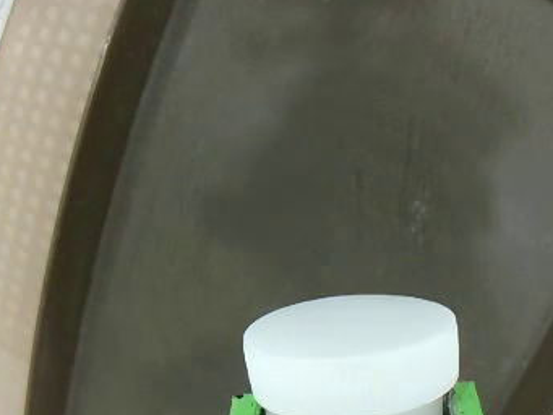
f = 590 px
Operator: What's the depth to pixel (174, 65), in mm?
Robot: About 302mm
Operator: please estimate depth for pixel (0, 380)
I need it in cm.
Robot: About 36.5cm
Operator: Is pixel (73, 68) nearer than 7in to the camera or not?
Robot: No
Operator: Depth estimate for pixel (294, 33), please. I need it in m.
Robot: About 0.290m
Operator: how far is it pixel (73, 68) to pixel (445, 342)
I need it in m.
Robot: About 0.266m
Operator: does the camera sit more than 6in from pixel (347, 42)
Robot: Yes
